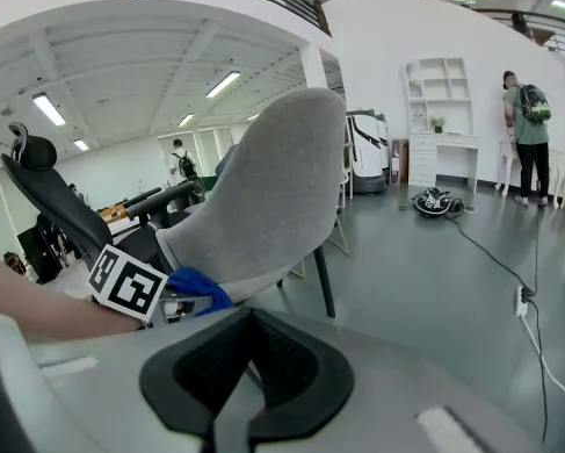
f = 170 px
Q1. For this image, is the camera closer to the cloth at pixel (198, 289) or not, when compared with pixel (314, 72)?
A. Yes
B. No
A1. A. Yes

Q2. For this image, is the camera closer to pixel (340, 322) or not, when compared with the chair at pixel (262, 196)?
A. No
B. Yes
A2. A. No

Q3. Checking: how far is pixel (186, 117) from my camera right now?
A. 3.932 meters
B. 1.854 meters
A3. A. 3.932 meters

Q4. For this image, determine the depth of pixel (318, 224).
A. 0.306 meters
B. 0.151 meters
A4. A. 0.306 meters

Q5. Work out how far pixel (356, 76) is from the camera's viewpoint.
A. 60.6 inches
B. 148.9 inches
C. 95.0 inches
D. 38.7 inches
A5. C. 95.0 inches

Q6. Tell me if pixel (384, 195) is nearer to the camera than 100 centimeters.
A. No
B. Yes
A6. A. No

